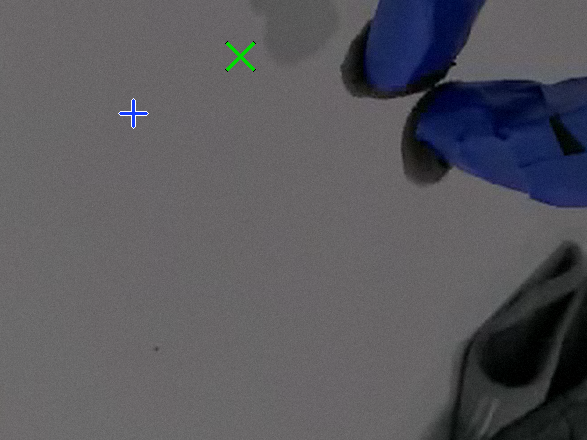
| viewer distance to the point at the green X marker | 15 cm. |
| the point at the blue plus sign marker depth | 14 cm. |
